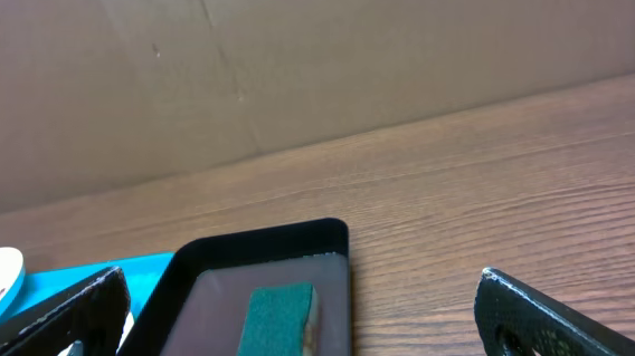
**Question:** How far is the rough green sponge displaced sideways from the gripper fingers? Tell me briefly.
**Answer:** Close to 1.6cm left.

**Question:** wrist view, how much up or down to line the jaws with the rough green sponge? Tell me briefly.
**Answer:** A correction of 16.3cm down.

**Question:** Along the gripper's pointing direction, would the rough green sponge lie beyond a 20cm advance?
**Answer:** no

